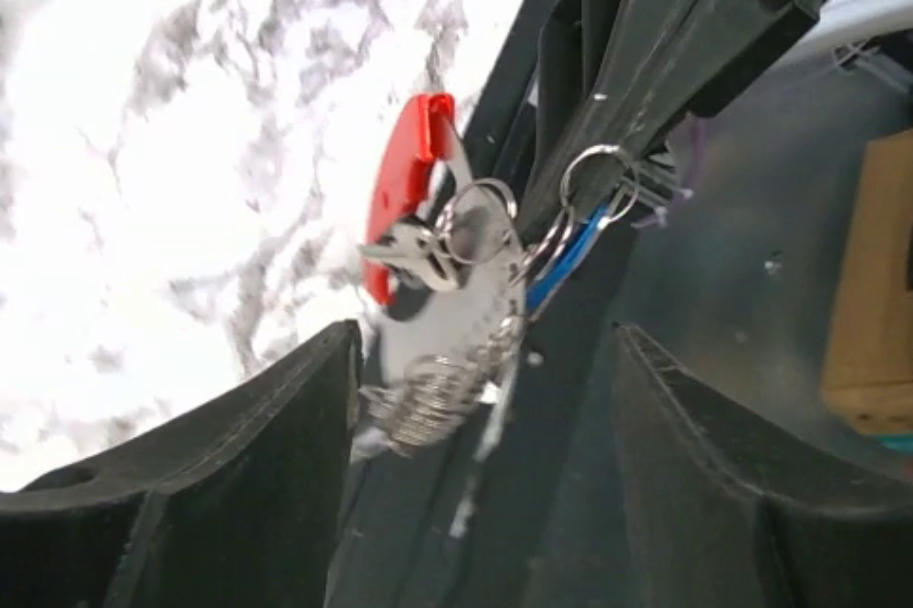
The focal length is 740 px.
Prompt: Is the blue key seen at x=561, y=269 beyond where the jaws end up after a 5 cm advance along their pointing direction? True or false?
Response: false

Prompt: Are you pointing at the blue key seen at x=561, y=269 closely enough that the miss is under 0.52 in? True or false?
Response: false

